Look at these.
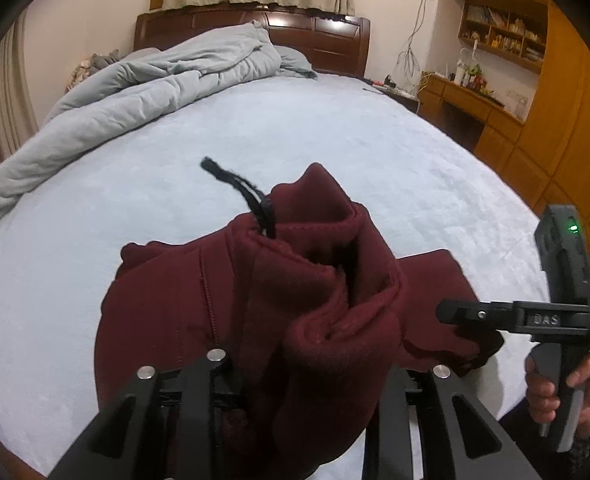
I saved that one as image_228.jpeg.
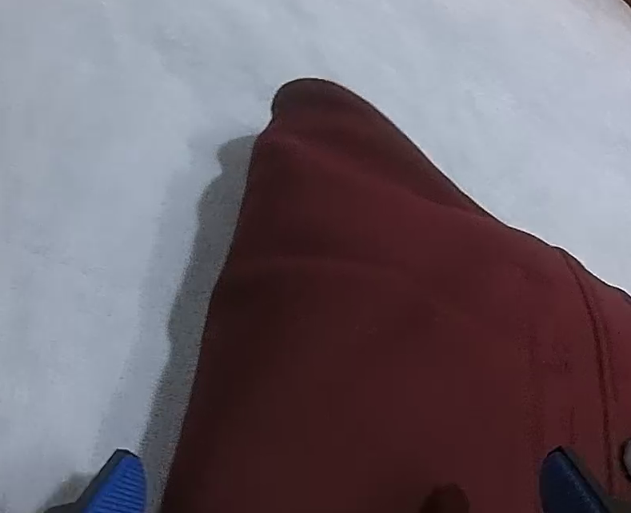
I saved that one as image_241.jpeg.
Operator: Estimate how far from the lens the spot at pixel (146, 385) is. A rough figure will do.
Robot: 0.15 m
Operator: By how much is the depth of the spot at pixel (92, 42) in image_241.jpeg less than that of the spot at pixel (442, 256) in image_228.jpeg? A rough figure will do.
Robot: 0.04 m
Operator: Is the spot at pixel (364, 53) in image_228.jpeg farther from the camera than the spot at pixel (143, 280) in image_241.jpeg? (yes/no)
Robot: Yes
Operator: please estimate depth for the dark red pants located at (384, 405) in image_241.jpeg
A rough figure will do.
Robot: 0.13 m
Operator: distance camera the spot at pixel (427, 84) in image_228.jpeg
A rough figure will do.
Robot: 1.57 m
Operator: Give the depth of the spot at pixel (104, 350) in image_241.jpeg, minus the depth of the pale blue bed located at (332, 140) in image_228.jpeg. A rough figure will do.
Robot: -0.38 m
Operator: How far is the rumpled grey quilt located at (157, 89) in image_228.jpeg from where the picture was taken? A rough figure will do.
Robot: 0.55 m
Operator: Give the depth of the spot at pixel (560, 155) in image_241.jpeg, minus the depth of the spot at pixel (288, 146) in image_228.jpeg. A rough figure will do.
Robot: -0.09 m
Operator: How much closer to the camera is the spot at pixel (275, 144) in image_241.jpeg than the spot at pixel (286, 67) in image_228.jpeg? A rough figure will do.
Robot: 0.91 m
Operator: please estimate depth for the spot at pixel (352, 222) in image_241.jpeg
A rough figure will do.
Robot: 0.15 m
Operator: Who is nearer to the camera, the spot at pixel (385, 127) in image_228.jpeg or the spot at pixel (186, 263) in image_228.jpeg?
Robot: The spot at pixel (186, 263) in image_228.jpeg
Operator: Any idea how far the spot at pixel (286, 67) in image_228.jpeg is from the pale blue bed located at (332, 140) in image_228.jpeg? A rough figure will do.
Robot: 0.92 m
